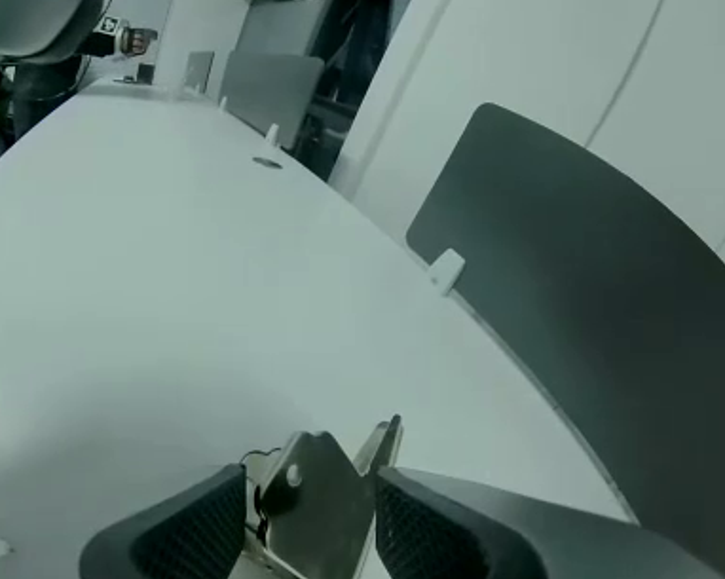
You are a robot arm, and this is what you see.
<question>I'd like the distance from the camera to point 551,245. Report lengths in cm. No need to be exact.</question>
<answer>About 31 cm</answer>
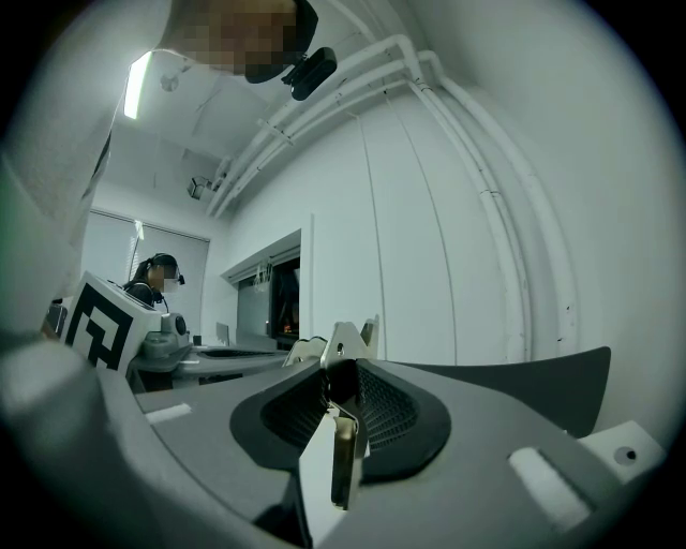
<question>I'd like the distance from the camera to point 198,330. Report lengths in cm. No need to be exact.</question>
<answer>About 218 cm</answer>
